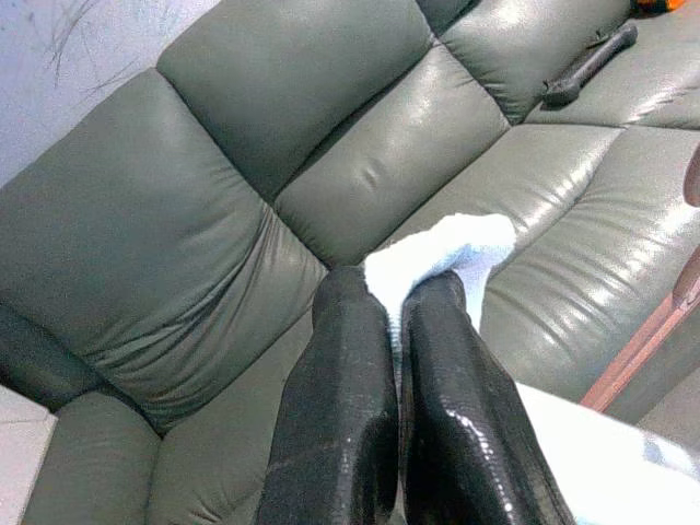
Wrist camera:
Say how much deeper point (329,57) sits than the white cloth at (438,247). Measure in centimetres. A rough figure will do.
About 84 cm.
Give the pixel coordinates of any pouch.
Can't see any pouch.
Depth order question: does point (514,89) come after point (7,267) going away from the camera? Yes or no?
Yes.
